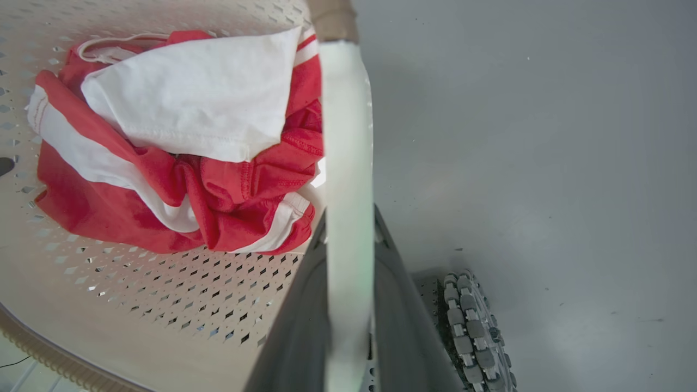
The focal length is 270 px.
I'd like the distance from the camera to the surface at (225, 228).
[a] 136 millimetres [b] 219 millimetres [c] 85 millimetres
[b] 219 millimetres
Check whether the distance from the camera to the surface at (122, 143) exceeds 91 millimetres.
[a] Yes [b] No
[a] Yes
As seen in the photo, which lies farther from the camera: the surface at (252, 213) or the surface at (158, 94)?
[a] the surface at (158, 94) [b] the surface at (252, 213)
[b] the surface at (252, 213)
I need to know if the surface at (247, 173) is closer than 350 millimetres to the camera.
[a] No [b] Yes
[b] Yes
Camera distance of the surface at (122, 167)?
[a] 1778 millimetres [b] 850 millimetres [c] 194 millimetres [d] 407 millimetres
[c] 194 millimetres
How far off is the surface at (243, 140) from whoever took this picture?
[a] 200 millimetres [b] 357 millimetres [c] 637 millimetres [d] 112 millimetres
[a] 200 millimetres
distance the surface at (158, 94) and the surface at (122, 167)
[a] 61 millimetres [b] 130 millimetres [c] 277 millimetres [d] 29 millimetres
[a] 61 millimetres
